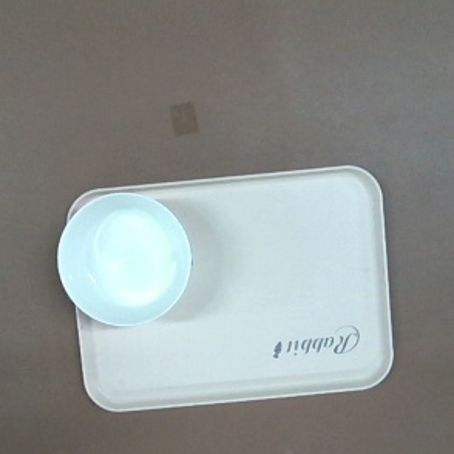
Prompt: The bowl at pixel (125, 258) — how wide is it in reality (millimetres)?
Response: 121 mm.

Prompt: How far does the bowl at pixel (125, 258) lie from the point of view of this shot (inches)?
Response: 22.6 in.

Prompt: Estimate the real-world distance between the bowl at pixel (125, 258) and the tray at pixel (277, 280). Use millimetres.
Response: 149 mm.

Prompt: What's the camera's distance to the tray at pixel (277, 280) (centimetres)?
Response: 59.0 cm.

